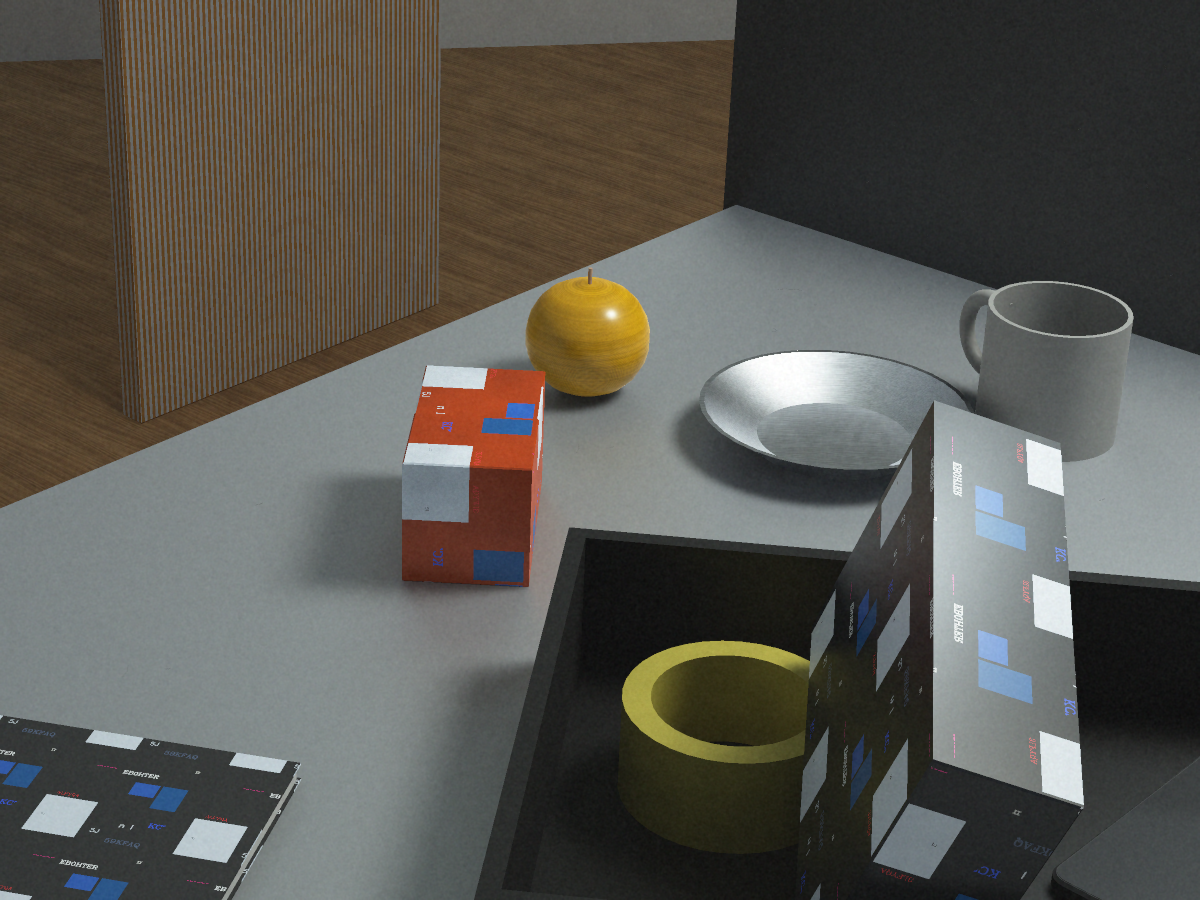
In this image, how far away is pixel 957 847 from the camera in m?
0.874

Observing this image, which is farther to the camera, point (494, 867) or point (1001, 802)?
point (494, 867)

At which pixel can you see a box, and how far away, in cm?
[946, 679], 88.3 cm

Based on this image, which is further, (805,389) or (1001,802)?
(805,389)

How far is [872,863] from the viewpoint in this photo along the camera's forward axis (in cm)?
88.4

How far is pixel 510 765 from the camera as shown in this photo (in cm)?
98.1

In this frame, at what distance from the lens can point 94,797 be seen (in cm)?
106.1

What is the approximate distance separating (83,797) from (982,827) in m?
0.418

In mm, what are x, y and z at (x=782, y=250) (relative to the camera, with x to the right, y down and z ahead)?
(131, -143, 1705)

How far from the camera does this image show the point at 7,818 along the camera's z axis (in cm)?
104.4

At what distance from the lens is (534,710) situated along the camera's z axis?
3.341 ft

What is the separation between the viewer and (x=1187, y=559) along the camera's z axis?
51.84 inches

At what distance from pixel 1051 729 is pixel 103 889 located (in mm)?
404

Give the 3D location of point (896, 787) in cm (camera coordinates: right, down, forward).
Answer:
(11.0, 12.5, 88.2)

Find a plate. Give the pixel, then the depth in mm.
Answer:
(825, 410), 1460 mm

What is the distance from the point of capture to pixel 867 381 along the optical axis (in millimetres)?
1477

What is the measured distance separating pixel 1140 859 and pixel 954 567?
201mm

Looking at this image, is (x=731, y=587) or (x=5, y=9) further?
(x=5, y=9)

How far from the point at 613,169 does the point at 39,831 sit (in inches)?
121.02
